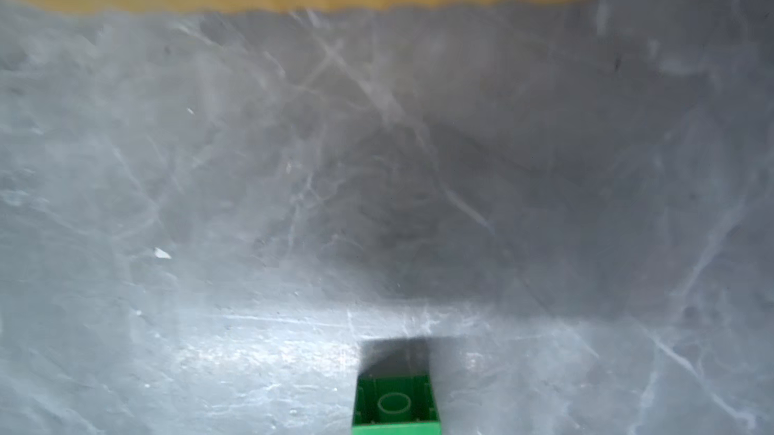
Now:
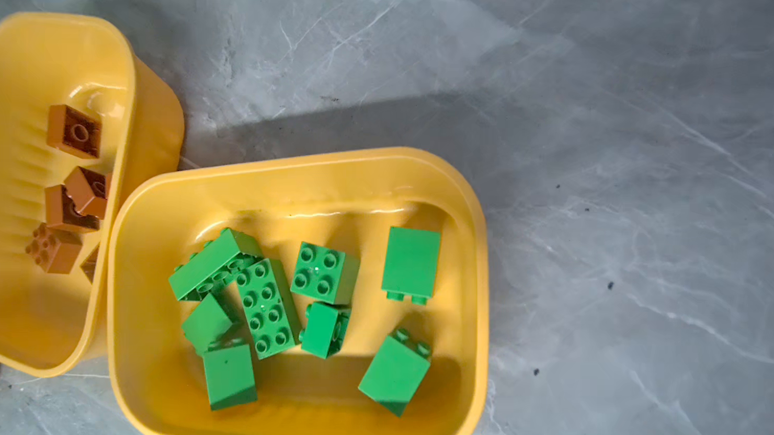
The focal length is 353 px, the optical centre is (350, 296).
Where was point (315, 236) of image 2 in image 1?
out of view
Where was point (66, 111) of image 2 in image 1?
out of view
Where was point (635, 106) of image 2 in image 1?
out of view
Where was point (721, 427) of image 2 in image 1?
out of view
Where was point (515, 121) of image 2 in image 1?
out of view
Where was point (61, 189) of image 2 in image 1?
out of view
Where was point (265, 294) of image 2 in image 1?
out of view
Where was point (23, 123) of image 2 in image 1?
out of view
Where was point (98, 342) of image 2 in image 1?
out of view
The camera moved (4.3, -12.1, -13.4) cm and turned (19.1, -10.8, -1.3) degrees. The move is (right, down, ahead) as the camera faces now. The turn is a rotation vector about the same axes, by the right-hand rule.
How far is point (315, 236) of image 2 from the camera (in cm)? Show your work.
In image 1: out of view, so can't triangulate
Depth by eye ≈ 26.5 cm
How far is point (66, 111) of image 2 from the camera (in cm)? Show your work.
In image 1: out of view, so can't triangulate
Depth by eye ≈ 28.9 cm
